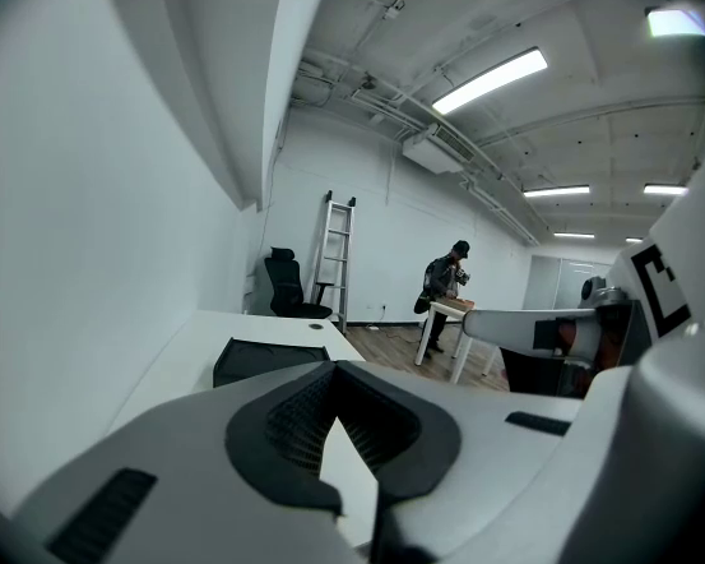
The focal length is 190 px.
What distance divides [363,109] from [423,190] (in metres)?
1.776

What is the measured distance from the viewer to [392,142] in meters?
2.768

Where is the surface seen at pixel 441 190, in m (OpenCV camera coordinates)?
(1.831, -1.807, 3.492)

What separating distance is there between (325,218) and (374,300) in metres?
1.530

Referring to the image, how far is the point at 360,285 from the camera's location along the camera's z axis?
118.35 inches

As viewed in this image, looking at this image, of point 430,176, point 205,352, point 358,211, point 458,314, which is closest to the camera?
point 205,352

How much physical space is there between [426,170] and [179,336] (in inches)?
161.82

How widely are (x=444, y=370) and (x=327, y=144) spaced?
11.192 feet

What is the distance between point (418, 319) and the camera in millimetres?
3726

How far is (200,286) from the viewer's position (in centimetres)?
70.0

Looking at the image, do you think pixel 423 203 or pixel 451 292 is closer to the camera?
pixel 451 292

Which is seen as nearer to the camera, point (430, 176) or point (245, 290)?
point (245, 290)

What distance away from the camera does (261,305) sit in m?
2.346

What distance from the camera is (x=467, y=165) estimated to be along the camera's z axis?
9.738ft

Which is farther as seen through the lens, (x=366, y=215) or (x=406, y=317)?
(x=406, y=317)

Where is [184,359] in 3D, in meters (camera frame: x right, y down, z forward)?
(-0.424, 0.209, 0.375)

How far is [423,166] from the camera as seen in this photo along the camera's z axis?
2985mm

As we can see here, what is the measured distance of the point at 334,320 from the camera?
2916 mm

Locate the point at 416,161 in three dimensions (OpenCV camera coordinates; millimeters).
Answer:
(1122, -2028, 2868)

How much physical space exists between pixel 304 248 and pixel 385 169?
1893 mm

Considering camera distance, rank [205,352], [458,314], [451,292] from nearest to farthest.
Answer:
[205,352] → [458,314] → [451,292]

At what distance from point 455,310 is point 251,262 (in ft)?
7.963

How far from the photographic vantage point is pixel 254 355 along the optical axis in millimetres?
396
